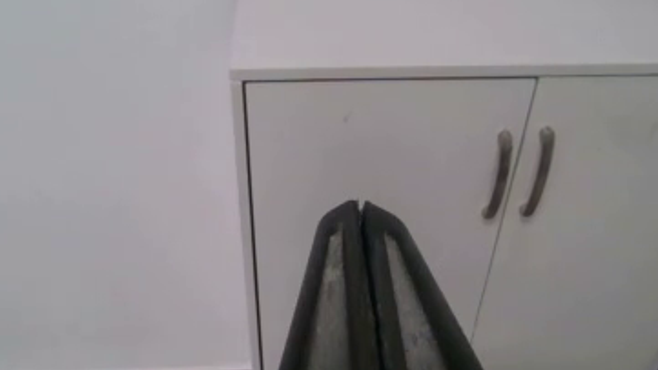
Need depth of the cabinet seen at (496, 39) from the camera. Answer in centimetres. About 45.4 centimetres.
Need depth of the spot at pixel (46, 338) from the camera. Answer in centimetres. About 82.2 centimetres.
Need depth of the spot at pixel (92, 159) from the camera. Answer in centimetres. About 68.4 centimetres.
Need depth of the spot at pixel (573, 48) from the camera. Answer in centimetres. About 44.3 centimetres.
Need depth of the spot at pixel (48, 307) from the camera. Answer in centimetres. About 79.1 centimetres.
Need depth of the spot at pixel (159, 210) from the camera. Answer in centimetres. About 72.8 centimetres.
